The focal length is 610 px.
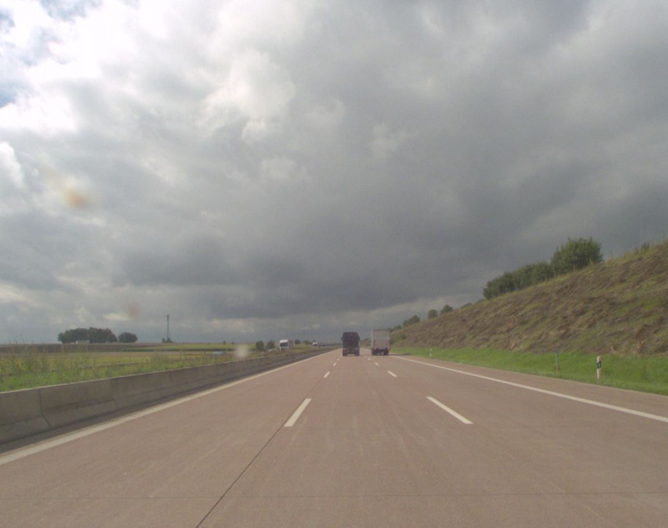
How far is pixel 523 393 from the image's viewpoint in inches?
699

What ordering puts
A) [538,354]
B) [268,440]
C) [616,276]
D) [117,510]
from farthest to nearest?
[616,276]
[538,354]
[268,440]
[117,510]

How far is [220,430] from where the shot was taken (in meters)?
10.9

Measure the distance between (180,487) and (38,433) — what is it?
19.6ft

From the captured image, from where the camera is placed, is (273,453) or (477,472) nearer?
(477,472)

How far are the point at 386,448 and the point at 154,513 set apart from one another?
13.6ft

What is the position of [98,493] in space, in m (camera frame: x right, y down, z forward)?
(-2.49, 2.39, 6.15)

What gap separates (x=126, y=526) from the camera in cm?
502

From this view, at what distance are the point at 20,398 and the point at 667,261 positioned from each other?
4403cm

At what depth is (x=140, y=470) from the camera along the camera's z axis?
24.2 ft

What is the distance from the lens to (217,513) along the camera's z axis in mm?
5325

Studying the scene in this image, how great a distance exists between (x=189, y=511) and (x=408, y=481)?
241 cm

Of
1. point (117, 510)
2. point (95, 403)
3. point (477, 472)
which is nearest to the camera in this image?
point (117, 510)

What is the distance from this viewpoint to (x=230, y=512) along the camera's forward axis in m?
5.41

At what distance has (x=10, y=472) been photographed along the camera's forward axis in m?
7.34

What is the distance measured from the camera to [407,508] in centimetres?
531

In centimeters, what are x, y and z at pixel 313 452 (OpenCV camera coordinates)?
(-32, 267, 839)

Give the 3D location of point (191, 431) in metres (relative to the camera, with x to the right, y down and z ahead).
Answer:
(-2.62, 3.03, 10.76)

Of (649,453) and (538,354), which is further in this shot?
(538,354)

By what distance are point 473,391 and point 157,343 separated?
10.1m

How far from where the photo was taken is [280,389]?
69.1 ft

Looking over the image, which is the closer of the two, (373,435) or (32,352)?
(373,435)

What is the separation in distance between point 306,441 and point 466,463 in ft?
9.51
